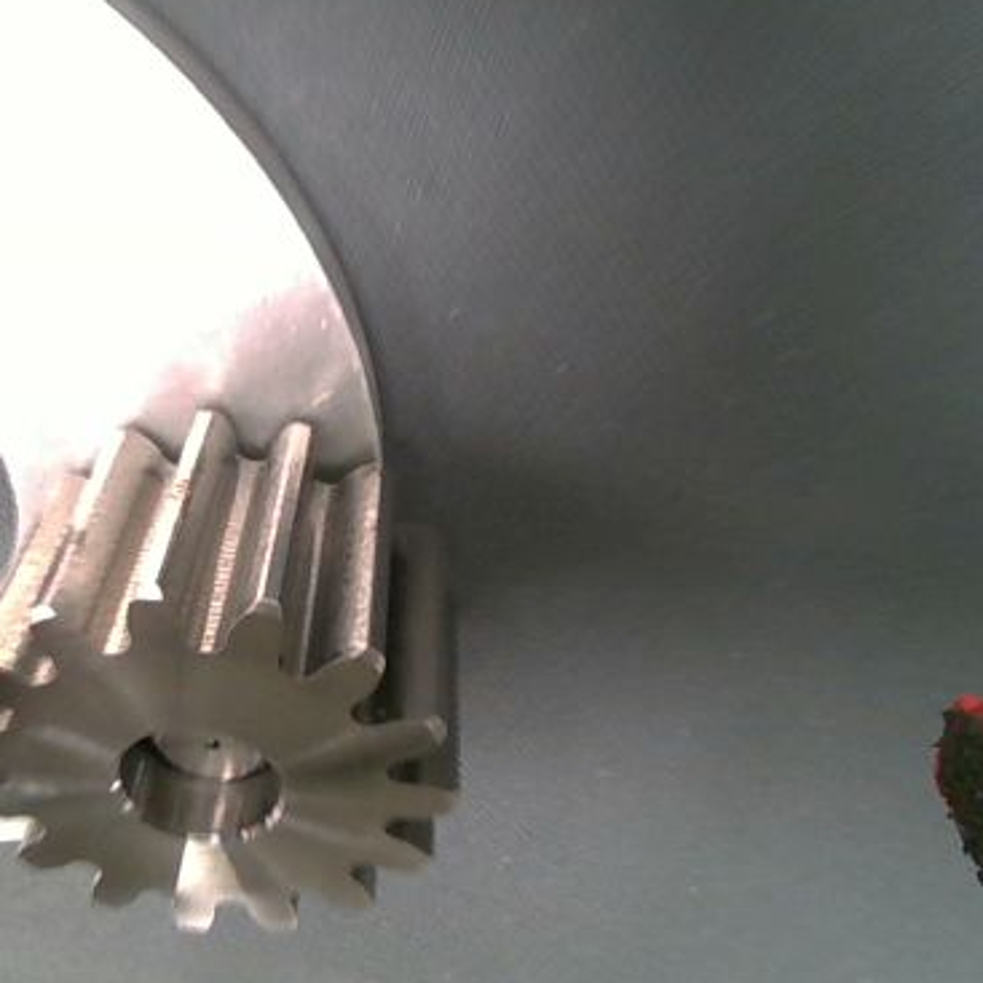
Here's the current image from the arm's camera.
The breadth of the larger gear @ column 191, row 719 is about 0.047 m.
